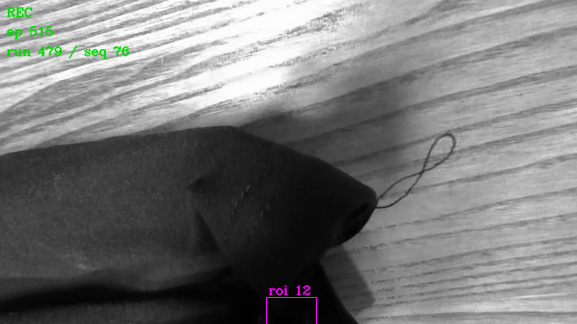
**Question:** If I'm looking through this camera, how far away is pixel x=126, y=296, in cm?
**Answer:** 12.4 cm

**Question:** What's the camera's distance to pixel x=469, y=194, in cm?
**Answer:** 10.7 cm

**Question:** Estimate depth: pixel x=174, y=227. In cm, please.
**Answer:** 11.2 cm

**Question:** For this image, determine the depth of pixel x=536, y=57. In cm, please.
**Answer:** 9.4 cm

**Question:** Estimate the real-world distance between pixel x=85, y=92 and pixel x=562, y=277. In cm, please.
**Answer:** 19.7 cm

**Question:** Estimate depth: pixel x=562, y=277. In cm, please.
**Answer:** 11.0 cm

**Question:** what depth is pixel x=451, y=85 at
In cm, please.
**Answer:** 9.9 cm

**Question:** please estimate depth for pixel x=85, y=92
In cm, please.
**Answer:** 11.5 cm

